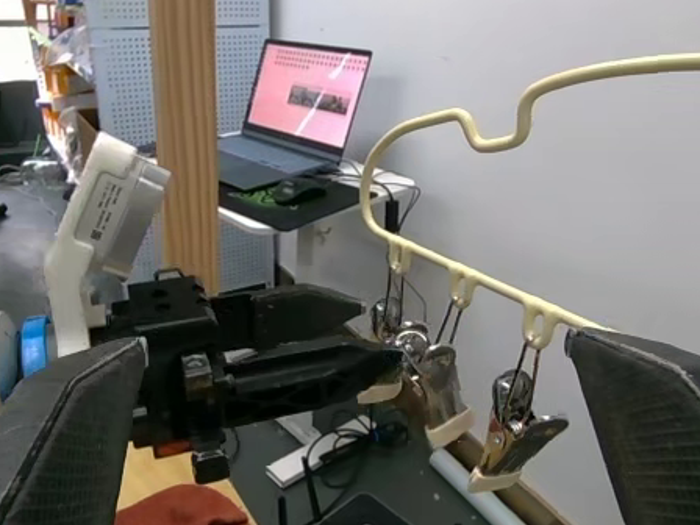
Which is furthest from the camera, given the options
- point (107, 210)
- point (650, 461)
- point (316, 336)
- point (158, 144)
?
point (158, 144)

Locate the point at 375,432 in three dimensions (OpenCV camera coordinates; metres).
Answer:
(0.054, 0.364, 1.306)

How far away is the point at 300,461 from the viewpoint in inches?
48.52

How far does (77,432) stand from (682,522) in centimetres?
7.6

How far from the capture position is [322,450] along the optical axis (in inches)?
48.96

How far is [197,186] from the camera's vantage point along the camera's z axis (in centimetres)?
48.5

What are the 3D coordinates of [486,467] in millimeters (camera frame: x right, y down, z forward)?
(48, 73, 217)

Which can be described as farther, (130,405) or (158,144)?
(158,144)

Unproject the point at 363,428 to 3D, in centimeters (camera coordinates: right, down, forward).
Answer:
(2.8, 36.0, 131.5)

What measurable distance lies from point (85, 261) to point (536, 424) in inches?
6.15

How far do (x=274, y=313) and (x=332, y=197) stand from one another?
887 mm

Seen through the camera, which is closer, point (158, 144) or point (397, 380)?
point (397, 380)

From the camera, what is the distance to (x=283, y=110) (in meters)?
1.435

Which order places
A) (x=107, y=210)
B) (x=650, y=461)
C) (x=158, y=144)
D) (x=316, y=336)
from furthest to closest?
(x=158, y=144)
(x=316, y=336)
(x=107, y=210)
(x=650, y=461)

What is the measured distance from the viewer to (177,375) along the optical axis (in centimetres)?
19.9

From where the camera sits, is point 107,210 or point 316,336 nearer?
point 107,210

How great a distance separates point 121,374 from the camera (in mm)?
92

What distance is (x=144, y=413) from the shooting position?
19.8cm

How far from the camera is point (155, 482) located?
434mm

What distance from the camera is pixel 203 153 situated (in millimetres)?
480

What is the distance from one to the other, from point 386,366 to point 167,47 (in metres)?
0.321

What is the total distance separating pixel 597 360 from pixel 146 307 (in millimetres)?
152

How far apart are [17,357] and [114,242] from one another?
5.5cm
